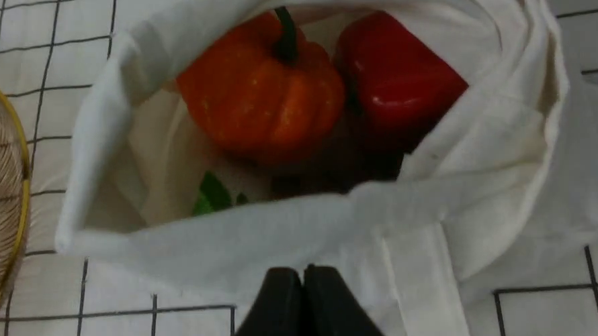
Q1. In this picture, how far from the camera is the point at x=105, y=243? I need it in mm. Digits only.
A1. 250

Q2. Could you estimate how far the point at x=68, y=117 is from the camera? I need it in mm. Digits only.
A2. 430

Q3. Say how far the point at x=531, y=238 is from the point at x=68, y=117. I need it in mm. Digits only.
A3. 314

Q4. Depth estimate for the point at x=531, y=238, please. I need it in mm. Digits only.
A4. 292

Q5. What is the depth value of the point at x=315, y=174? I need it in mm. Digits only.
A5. 368

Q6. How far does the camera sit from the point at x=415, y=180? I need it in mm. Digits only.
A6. 253

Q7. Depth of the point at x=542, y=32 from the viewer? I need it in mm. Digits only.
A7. 276

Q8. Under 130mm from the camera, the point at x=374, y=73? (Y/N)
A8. N.

